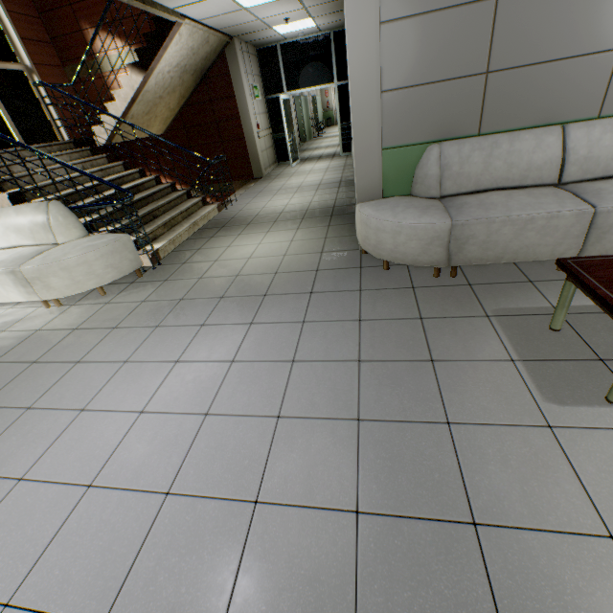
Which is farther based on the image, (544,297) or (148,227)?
(148,227)

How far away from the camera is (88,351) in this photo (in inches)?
114

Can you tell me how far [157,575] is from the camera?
1343 mm

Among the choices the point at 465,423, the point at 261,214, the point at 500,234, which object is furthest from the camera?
the point at 261,214

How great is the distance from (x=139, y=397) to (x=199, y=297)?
4.65 feet

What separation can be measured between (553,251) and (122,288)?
474cm

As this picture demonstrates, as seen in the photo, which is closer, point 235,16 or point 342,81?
point 235,16

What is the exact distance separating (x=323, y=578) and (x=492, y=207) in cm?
291

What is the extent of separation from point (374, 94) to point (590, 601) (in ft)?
11.9

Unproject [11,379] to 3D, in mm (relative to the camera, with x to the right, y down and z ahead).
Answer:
(-2590, 644, 2695)

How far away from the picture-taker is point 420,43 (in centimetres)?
271

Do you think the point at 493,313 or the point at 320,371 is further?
the point at 493,313

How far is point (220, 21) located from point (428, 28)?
5686 mm

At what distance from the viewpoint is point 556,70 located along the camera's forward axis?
2.68 metres

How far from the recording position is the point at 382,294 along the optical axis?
2934 mm

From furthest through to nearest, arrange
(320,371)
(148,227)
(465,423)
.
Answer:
(148,227), (320,371), (465,423)

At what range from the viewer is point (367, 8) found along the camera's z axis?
262 cm

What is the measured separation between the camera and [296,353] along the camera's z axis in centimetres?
241

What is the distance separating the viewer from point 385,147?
3.21 metres

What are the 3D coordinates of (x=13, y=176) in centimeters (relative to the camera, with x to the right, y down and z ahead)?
(-398, -176, 416)

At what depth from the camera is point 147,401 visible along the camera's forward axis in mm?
2223

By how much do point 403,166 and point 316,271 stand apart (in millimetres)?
1458

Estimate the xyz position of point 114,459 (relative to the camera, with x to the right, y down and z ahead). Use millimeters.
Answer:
(-1168, 929, 1864)
